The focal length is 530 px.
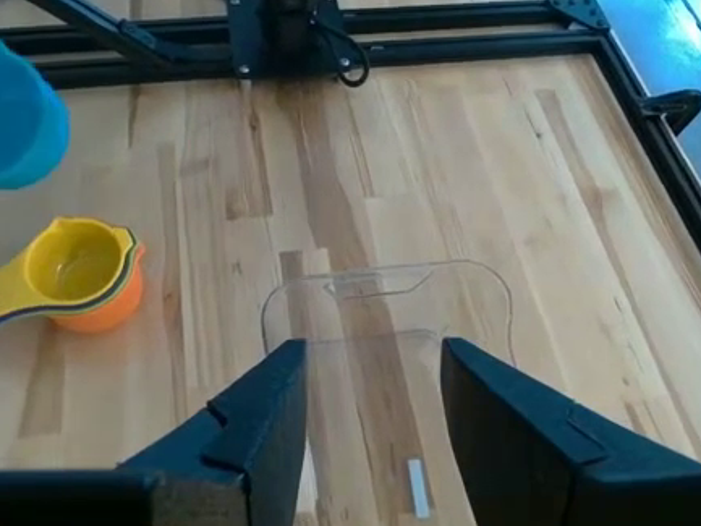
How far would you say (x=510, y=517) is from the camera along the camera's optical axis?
76 mm

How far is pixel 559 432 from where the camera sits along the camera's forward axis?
67 mm

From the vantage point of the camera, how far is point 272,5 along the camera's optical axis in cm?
51.7

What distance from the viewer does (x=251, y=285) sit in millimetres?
457

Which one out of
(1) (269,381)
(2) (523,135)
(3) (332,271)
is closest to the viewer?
(1) (269,381)

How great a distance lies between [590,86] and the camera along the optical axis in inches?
24.46

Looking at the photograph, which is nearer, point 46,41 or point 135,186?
point 135,186

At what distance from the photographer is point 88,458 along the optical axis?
0.378 metres

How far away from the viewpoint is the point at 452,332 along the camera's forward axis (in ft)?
1.505

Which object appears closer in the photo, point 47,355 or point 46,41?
point 47,355

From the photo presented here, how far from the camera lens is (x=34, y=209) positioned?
1.532 feet

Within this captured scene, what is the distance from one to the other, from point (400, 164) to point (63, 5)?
34.2 centimetres

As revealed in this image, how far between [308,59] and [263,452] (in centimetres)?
55.0

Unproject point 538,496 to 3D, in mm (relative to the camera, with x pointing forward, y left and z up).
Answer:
(68, -24, -30)

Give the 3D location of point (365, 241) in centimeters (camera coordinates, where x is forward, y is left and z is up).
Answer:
(49.1, -1.3, 1.9)

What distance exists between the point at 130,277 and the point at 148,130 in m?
0.199

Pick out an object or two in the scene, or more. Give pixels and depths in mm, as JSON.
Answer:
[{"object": "yellow cup", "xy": [75, 261], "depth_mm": 406}]

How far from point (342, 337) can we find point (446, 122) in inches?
10.70
